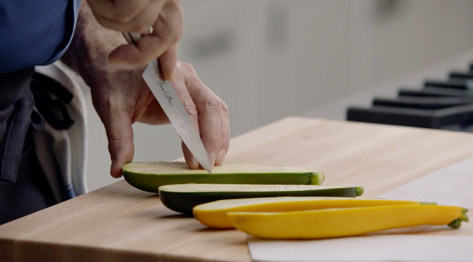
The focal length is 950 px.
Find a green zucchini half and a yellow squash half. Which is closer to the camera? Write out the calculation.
Green zucchini half: at (218, 176), depth: about 83.0 cm
Yellow squash half: at (344, 221), depth: about 72.0 cm
Depths: 72.0 < 83.0
Closer: yellow squash half
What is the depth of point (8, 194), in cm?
92.5
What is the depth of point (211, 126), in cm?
88.9
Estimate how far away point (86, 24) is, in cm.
98.7
